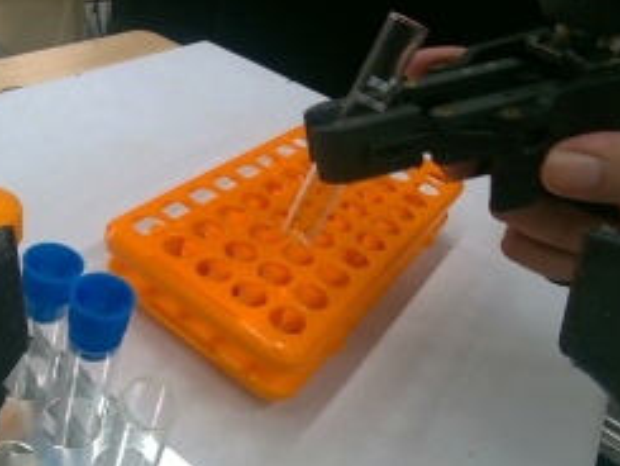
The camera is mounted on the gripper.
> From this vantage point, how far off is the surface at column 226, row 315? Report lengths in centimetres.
around 24.9 cm
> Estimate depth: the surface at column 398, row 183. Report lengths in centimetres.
around 39.0 cm
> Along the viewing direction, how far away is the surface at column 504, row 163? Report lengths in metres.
around 0.206 m
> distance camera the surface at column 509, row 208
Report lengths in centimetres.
around 22.8 cm
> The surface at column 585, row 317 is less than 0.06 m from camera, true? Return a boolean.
false
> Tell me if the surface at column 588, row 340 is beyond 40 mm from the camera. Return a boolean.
true
